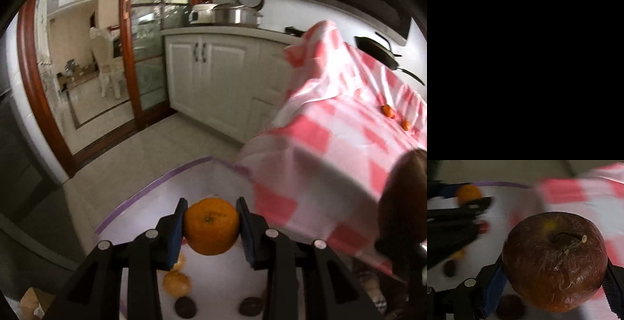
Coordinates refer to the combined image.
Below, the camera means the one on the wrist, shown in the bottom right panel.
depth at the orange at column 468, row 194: 7.3 in
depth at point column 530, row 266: 2.7 in
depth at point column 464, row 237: 4.9 in
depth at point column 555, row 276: 2.5 in
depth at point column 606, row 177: 8.7 in
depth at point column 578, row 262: 2.5 in
